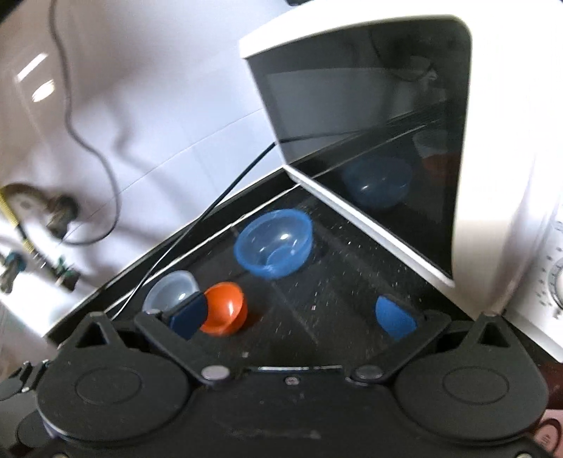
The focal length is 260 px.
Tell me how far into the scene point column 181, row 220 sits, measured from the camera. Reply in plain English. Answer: That's 43.5 centimeters.
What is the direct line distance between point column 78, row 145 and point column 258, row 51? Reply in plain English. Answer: Roughly 29.2 centimeters.
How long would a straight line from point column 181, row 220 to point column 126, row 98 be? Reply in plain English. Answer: Approximately 22.8 centimeters.
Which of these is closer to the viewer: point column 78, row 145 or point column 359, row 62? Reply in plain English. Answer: Point column 359, row 62 is closest.
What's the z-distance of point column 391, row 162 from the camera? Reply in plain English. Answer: 19.2 centimeters, roughly.
